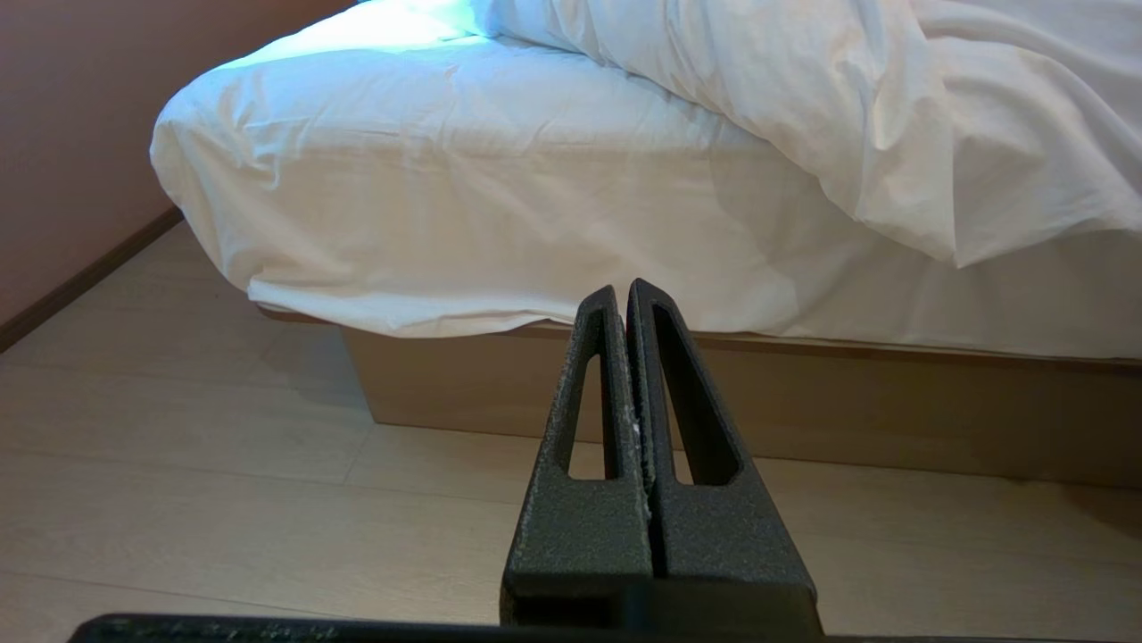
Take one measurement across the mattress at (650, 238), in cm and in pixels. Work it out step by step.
Actual size ≈ 110.6 cm
Edges: (164, 110), (1101, 357)
Apparent size = √((1101 − 164)² + (357 − 110)²) = 969 px
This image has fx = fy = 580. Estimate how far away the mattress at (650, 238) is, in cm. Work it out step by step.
Depth = focal length × actual size ÷ apparent size = 580 × 110.6 ÷ 969 = 66.2 cm
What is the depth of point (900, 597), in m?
0.752
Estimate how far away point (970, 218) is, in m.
0.505
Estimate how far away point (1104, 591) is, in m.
0.747
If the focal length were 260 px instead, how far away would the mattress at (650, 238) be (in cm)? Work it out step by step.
Depth = focal length × actual size ÷ apparent size = 260 × 110.6 ÷ 969 = 29.7 cm
